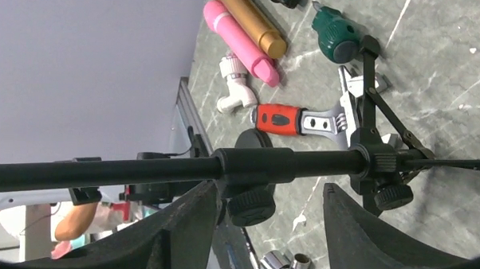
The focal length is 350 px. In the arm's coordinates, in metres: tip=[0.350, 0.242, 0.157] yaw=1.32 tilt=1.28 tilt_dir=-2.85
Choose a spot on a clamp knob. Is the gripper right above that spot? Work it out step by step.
Clamp knob: at (252, 205)
Going straight down, the gripper lands at: (468, 184)
Offset right in the image ≈ -0.007 m
Offset up in the image ≈ -0.007 m
Image right, in the arm's axes = (cos(yaw), sin(yaw)) = (cos(1.32), sin(1.32)) = (0.248, 0.969)
Image up, in the arm's axes = (-sin(yaw), cos(yaw)) = (-0.969, 0.248)
Move = offset right · image right + offset up · image up = -0.007 · (0.248, 0.969) + (-0.007) · (-0.969, 0.248) = (0.005, -0.009) m
Target = tip + move = (0.350, 0.242) + (0.005, -0.009) = (0.355, 0.233) m
Distance to move = √(0.005² + (-0.009)²) = 0.010 m
Lined up (within 0.02 m)? 0.010 < 0.02, so yes
